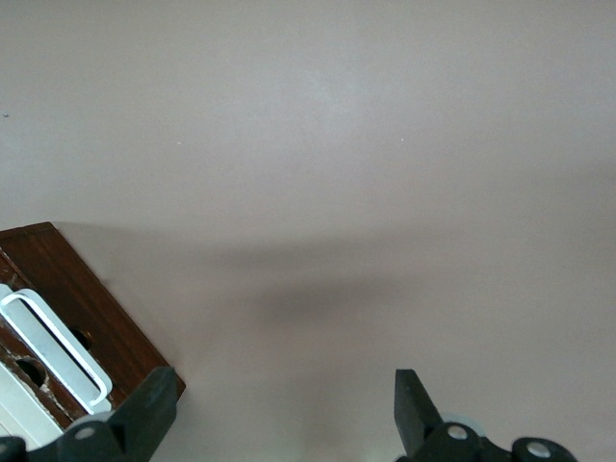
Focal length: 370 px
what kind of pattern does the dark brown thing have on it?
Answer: wood grain
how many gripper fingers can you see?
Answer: there are two gripper fingers.
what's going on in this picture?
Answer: a dark brown wooden object with white parts sits at the left edge of a plain, slightly shiny grey surface, with two black gripper fingers reaching in from the bottom.
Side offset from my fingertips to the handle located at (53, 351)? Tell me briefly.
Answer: 29.4 centimeters left, roughly.
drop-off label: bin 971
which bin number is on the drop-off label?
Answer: the drop-off label says bin 971.
